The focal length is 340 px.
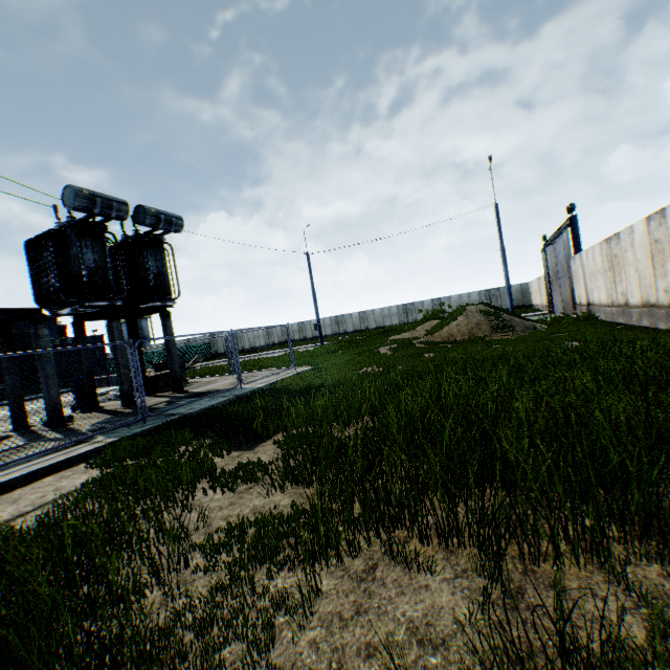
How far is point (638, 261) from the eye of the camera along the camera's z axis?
1168 centimetres

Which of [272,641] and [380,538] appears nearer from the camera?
[272,641]

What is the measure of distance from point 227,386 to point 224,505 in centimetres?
997

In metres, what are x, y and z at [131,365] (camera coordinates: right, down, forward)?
(-5.17, 0.78, 8.51)

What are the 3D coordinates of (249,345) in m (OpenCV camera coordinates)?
(-12.29, 1.58, 48.25)

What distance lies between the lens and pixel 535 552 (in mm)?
2480

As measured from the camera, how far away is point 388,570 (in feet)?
8.32

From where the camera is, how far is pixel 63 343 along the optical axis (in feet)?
109

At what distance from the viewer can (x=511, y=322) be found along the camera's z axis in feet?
55.6

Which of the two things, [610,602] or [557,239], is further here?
[557,239]

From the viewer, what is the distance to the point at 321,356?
1845 cm

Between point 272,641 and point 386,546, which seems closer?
point 272,641

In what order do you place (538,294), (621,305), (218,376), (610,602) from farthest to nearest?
(538,294) → (218,376) → (621,305) → (610,602)

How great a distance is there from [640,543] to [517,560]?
2.79 feet

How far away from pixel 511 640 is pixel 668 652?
74 centimetres

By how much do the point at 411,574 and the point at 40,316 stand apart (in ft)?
40.0

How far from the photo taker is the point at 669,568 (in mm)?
2160

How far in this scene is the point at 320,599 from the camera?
7.75 feet

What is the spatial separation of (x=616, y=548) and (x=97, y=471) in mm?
7244

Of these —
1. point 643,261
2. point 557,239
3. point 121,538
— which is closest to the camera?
point 121,538

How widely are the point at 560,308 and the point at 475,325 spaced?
1377 cm

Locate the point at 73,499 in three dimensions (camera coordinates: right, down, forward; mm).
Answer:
(-3445, 2174, 4418)

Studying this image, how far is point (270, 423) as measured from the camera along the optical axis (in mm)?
6344
